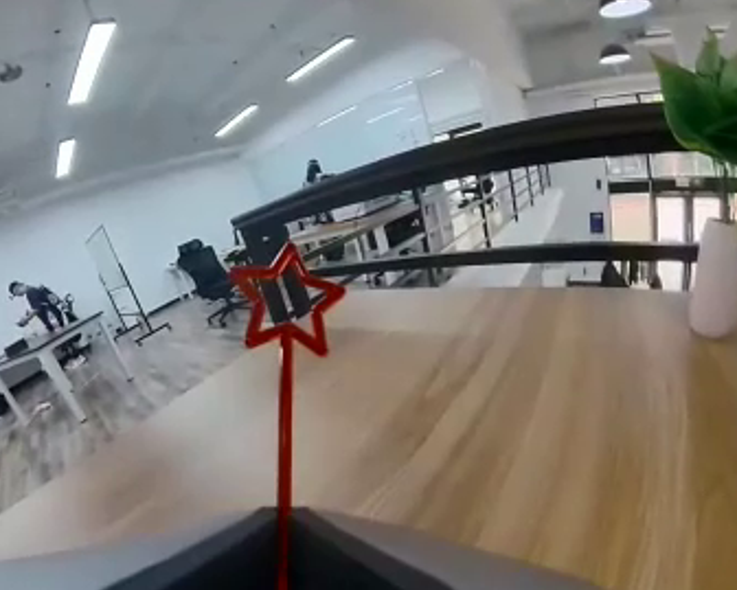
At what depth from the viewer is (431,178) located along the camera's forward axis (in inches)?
27.64

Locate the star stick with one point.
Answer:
[286, 457]

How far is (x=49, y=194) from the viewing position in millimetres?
4199

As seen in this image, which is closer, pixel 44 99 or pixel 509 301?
pixel 509 301

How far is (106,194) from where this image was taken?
5.013 meters

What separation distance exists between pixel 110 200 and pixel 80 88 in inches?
142.54

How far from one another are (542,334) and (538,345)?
0.100 ft

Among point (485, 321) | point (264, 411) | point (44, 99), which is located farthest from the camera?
point (44, 99)

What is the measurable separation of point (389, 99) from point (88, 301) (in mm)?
6407

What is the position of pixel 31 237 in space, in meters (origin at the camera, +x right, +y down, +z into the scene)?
(-5.735, -1.292, 3.979)

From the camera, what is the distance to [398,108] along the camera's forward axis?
5.390m

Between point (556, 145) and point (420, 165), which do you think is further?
point (420, 165)

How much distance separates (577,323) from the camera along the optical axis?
45.3 centimetres

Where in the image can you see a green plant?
[722, 108]

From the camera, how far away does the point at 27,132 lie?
3140mm

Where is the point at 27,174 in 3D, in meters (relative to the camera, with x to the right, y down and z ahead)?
(-5.726, -2.471, 3.843)

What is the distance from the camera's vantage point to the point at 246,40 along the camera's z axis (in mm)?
4198

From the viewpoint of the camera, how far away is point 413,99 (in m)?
5.254

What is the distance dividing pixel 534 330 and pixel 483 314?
0.318 ft
